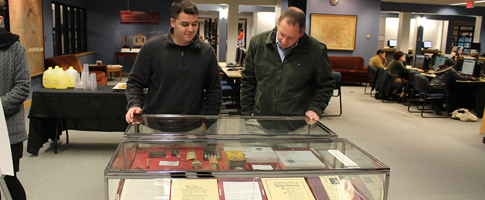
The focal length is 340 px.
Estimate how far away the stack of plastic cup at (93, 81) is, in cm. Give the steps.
Edge pixels: (92, 72), (93, 90)
Real span ≈ 20.3 cm
Span in the image = √((93 − 92)² + (90 − 72)²) = 18 px
Depth = focal length × real span ÷ span in the image = 340 × 20.3 ÷ 18 = 383.4 cm
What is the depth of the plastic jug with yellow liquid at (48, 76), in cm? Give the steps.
Edge pixels: (49, 66), (49, 88)
Real span ≈ 24.2 cm
Span in the image = 88 − 66 = 22 px
Depth = focal length × real span ÷ span in the image = 340 × 24.2 ÷ 22 = 374.0 cm
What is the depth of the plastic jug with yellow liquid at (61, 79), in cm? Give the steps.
Edge pixels: (61, 67), (61, 89)
Real span ≈ 23.9 cm
Span in the image = 89 − 67 = 22 px
Depth = focal length × real span ÷ span in the image = 340 × 23.9 ÷ 22 = 369.4 cm
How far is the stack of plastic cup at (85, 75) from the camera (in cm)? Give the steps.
Edge pixels: (85, 63), (84, 90)
Real span ≈ 30.0 cm
Span in the image = √((85 − 84)² + (90 − 63)²) = 27 px
Depth = focal length × real span ÷ span in the image = 340 × 30.0 ÷ 27 = 377.8 cm
